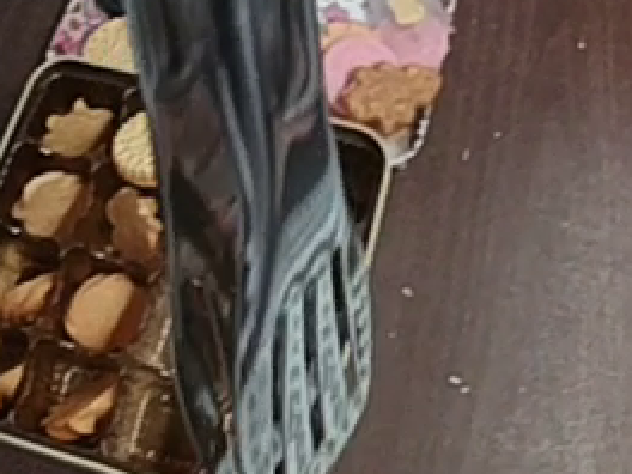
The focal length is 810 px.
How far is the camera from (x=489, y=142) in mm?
438

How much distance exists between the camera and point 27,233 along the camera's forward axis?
0.360m

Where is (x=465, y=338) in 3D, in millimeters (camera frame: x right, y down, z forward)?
(75, 52, 400)

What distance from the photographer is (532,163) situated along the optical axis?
0.435 meters

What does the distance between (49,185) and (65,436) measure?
117 mm

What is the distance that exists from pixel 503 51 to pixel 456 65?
0.032m

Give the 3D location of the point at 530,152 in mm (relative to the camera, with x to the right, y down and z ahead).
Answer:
(119, -48, 437)

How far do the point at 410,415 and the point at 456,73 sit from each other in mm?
197

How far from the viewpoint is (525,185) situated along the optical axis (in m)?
0.430

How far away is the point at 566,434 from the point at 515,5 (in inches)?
10.16

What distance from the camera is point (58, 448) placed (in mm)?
317

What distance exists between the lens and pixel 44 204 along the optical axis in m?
0.369

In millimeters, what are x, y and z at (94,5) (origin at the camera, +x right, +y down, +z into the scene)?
(-131, -133, 447)

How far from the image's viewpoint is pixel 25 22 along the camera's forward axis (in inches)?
17.67

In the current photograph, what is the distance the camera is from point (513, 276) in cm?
41.2

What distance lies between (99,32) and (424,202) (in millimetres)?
204

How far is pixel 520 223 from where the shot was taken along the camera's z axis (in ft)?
1.386
